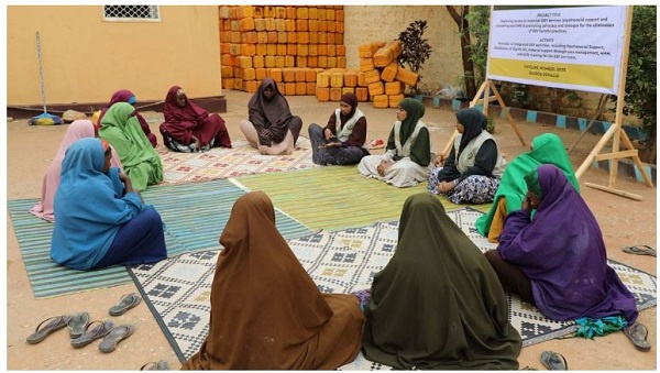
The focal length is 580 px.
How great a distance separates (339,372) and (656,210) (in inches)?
148

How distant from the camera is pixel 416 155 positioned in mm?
5805

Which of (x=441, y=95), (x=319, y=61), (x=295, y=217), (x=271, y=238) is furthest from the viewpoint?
(x=319, y=61)

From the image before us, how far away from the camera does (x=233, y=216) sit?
7.71 ft

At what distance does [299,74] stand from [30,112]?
20.8ft

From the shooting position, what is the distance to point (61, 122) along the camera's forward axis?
934cm

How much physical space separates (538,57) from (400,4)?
7.28 meters

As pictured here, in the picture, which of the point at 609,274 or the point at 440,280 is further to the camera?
the point at 609,274

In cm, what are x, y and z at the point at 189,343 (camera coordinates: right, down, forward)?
(-68, 76, 282)

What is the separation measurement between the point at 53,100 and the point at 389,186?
670 centimetres

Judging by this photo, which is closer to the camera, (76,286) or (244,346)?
(244,346)

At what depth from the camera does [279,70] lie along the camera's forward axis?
46.2 feet

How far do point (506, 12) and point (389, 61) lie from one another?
538 cm

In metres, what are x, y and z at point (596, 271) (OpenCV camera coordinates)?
(1.35, 0.43, 2.96)

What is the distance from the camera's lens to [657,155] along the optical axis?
5.89m

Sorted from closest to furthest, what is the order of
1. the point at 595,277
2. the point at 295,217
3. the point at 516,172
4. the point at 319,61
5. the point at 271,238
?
1. the point at 271,238
2. the point at 595,277
3. the point at 516,172
4. the point at 295,217
5. the point at 319,61

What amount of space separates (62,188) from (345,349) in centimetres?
210

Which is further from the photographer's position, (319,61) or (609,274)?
(319,61)

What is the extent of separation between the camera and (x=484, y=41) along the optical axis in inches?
340

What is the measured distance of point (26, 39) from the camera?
30.7 ft

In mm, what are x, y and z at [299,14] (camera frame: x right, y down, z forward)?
(-748, -4241, 14406)

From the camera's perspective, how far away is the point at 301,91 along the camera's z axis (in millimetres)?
14117

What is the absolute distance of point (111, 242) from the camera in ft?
11.9
